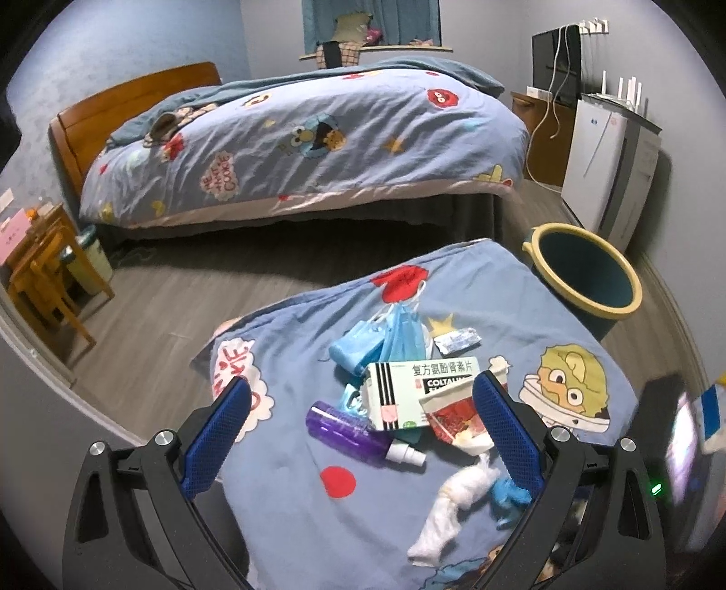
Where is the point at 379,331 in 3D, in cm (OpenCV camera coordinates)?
(1.9, 3.8, 33.6)

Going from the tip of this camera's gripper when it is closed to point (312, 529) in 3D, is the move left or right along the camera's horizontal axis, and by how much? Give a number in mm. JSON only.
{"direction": "left", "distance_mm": 49}

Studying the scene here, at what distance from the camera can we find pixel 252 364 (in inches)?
12.87

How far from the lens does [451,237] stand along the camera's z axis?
681mm

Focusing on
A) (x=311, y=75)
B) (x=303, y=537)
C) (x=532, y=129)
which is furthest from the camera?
(x=532, y=129)

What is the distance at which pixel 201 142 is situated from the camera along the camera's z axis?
675 mm

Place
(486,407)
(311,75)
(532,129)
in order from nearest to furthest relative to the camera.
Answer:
(486,407)
(311,75)
(532,129)

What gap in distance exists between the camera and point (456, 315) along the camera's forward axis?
1.232 ft

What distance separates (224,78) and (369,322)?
3170 mm

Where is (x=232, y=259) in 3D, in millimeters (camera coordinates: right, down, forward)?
(-469, -144, 914)

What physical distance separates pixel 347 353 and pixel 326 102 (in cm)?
62.0

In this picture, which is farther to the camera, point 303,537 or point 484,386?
point 303,537

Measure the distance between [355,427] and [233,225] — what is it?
2.721 ft

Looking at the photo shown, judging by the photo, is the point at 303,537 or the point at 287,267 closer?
the point at 303,537

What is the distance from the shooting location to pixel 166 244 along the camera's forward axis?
1.076m

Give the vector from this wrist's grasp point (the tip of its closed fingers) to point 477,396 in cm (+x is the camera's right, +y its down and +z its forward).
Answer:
(4.8, 0.6, -2.4)

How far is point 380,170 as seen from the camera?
58.6 centimetres

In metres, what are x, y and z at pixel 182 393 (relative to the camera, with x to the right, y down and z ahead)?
(-0.451, 0.233, 0.563)

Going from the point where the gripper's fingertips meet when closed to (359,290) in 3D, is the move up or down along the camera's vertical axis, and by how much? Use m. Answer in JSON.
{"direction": "up", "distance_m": 0.049}

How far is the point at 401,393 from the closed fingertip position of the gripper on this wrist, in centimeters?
14.7

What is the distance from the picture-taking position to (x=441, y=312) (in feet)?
1.255

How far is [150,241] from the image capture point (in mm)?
1126

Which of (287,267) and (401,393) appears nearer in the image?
(401,393)

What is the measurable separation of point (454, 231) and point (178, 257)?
1.056 meters

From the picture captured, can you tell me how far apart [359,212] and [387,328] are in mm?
470

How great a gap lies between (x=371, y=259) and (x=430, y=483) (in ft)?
2.270

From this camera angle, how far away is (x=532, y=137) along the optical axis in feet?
3.635
